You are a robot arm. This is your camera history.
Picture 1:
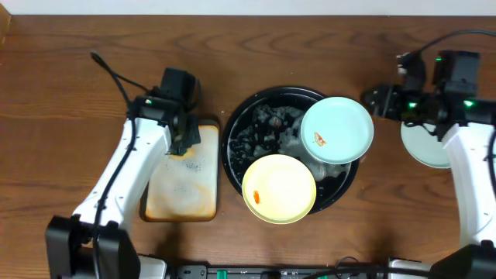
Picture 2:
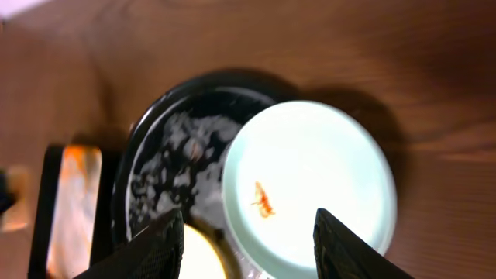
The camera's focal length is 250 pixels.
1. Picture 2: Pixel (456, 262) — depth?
21.4 cm
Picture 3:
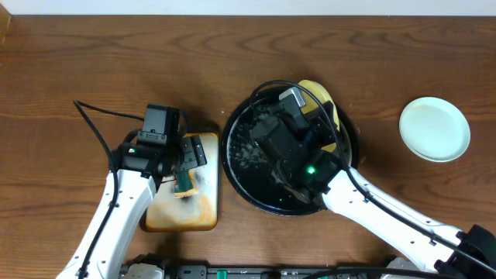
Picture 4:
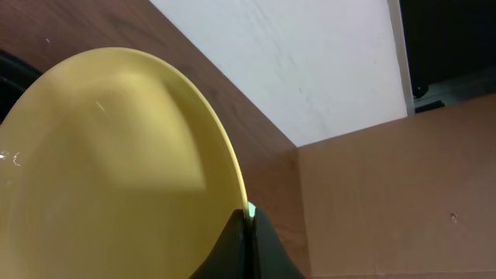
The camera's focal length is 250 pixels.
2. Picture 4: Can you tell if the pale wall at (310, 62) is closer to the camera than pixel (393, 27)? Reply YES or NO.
NO
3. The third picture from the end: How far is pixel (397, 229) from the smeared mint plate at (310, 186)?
8.9 cm
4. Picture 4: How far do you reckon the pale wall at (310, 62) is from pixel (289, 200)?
38.2 cm
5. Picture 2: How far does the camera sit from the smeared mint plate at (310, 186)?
26.6 cm
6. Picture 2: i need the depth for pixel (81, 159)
47.5 cm
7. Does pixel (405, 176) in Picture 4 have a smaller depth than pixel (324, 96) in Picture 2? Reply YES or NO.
NO
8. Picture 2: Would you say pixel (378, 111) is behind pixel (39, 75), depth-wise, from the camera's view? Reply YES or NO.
NO
